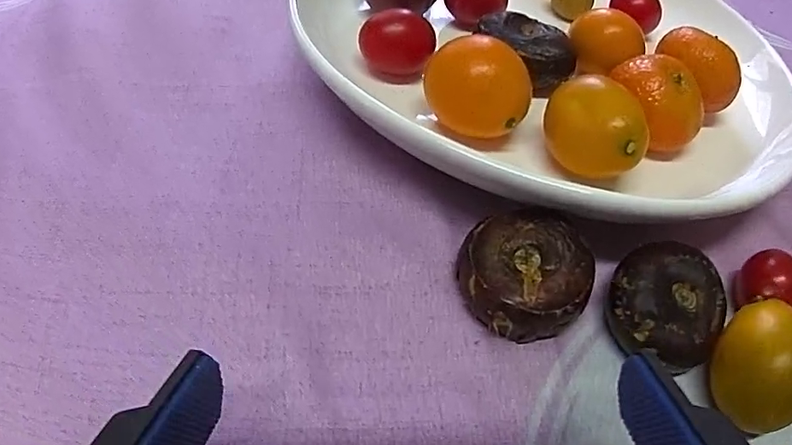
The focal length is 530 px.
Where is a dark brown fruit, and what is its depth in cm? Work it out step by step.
Position in the image: (523, 267)
Edge pixels: (462, 290), (593, 260)
Apparent span = sqrt((593 - 462)^2 + (290 - 260)^2) = 134 px
Actual span: about 4.1 cm
Depth = focal length * actual span / apparent span = 530 * 4.1 / 134 = 16.2 cm
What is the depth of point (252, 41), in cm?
23.6
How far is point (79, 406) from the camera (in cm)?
12.1
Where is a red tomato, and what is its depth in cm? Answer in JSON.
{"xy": [395, 40], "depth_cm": 19.8}
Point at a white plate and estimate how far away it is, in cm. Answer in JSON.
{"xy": [751, 149], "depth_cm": 20.7}
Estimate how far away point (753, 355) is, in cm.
12.6
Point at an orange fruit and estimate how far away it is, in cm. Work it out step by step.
Position in the image: (476, 83)
Edge pixels: (424, 86), (530, 86)
Apparent span = 530 - 424 = 106 px
Actual span: about 3.7 cm
Depth = focal length * actual span / apparent span = 530 * 3.7 / 106 = 18.5 cm
